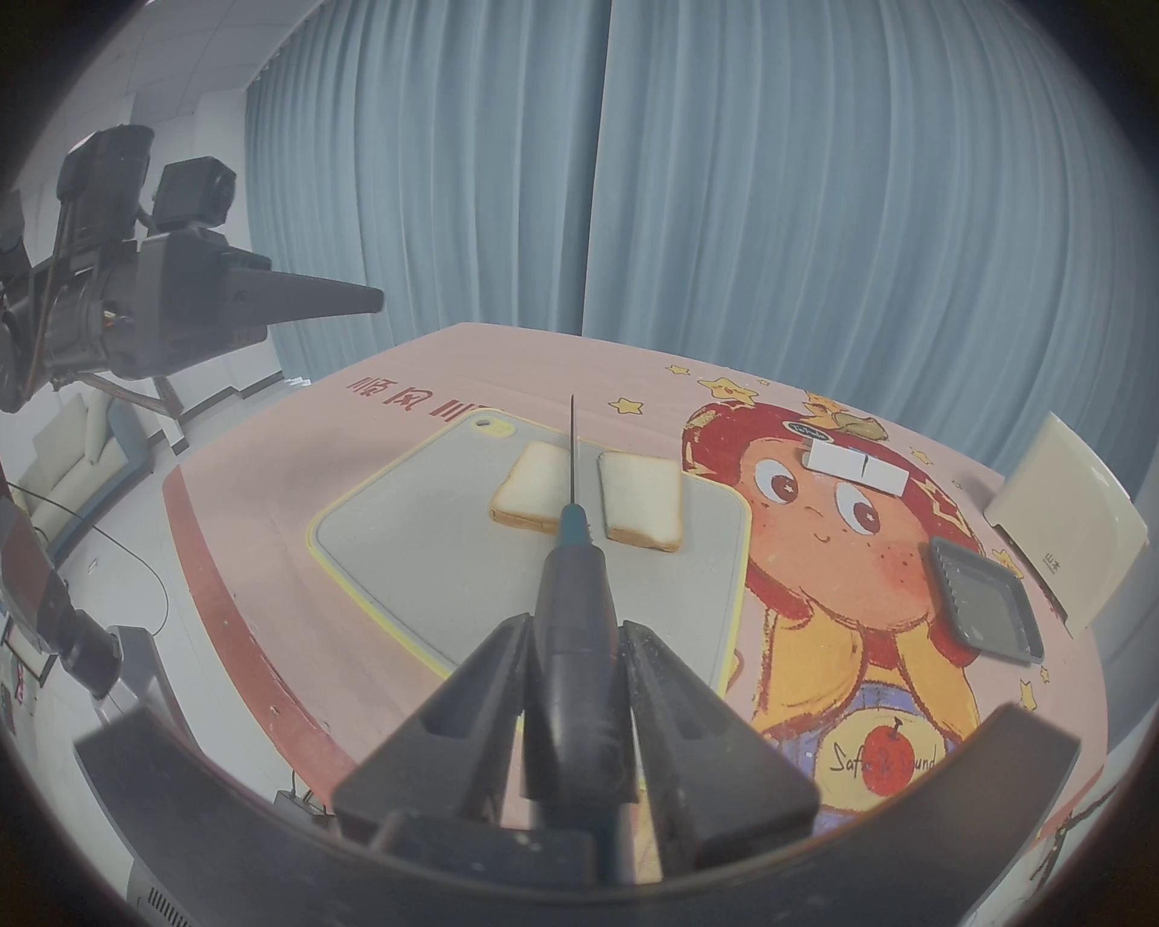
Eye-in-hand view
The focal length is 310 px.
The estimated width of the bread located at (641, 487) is 5.2cm.
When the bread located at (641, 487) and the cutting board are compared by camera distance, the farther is the bread.
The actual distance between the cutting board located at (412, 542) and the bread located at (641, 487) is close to 15.0cm.
